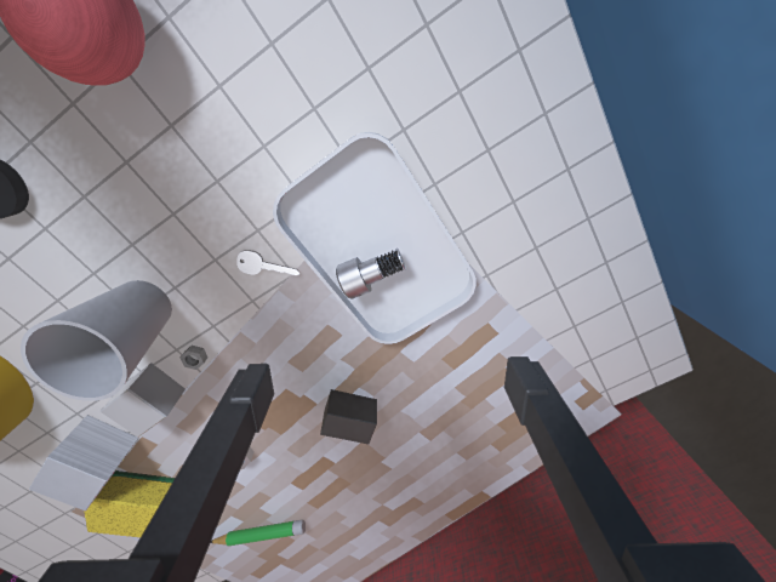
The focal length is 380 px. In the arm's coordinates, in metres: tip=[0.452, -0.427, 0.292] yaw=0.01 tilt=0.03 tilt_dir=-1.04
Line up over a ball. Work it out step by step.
Ball: pixel (79, 36)
Spot straight below the gripper: (380, 221)
Error right in the image ~ -0.159 m
Error up in the image ~ 0.121 m
Image right, in the arm's axes = (cos(yaw), sin(yaw)) = (cos(0.01), sin(0.01)) = (1.000, 0.010)
Image up, in the arm's axes = (-sin(yaw), cos(yaw)) = (-0.010, 1.000)
Move = error right * image right + error up * image up = -0.159 * (1.000, 0.010) + 0.121 * (-0.010, 1.000) = (-0.160, 0.119) m
Target = tip + move = (0.452, -0.427) + (-0.160, 0.119) = (0.292, -0.308) m
Length of the move = sqrt((-0.160)**2 + 0.119**2) = 0.199 m
Already lined up (within 0.02 m)? 0.199 >= 0.02, so no
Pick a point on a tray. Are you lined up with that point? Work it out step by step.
Tray: pixel (370, 223)
Spot straight below the gripper: (380, 221)
Error right in the image ~ -0.009 m
Error up in the image ~ -0.002 m
Image right, in the arm's axes = (cos(yaw), sin(yaw)) = (cos(0.01), sin(0.01)) = (1.000, 0.010)
Image up, in the arm's axes = (-sin(yaw), cos(yaw)) = (-0.010, 1.000)
Move = error right * image right + error up * image up = -0.009 * (1.000, 0.010) + (-0.002) * (-0.010, 1.000) = (-0.009, -0.002) m
Target = tip + move = (0.452, -0.427) + (-0.009, -0.002) = (0.443, -0.429) m
Length of the move = sqrt((-0.009)**2 + (-0.002)**2) = 0.009 m
Lined up (within 0.02 m)? 0.009 < 0.02, so yes
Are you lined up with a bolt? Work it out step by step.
Bolt: pixel (367, 273)
Spot straight below the gripper: (380, 221)
Error right in the image ~ -0.011 m
Error up in the image ~ -0.036 m
Image right, in the arm's axes = (cos(yaw), sin(yaw)) = (cos(0.01), sin(0.01)) = (1.000, 0.010)
Image up, in the arm's axes = (-sin(yaw), cos(yaw)) = (-0.010, 1.000)
Move = error right * image right + error up * image up = -0.011 * (1.000, 0.010) + (-0.036) * (-0.010, 1.000) = (-0.011, -0.036) m
Target = tip + move = (0.452, -0.427) + (-0.011, -0.036) = (0.441, -0.463) m
Length of the move = sqrt((-0.011)**2 + (-0.036)**2) = 0.038 m
Lined up (within 0.02 m)? 0.038 >= 0.02, so no
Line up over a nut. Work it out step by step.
Nut: pixel (192, 361)
Spot straight below the gripper: (380, 221)
Error right in the image ~ -0.185 m
Error up in the image ~ -0.131 m
Image right, in the arm's axes = (cos(yaw), sin(yaw)) = (cos(0.01), sin(0.01)) = (1.000, 0.010)
Image up, in the arm's axes = (-sin(yaw), cos(yaw)) = (-0.010, 1.000)
Move = error right * image right + error up * image up = -0.185 * (1.000, 0.010) + (-0.131) * (-0.010, 1.000) = (-0.184, -0.133) m
Target = tip + move = (0.452, -0.427) + (-0.184, -0.133) = (0.268, -0.560) m
Length of the move = sqrt((-0.184)**2 + (-0.133)**2) = 0.227 m
Already lined up (within 0.02 m)? 0.227 >= 0.02, so no
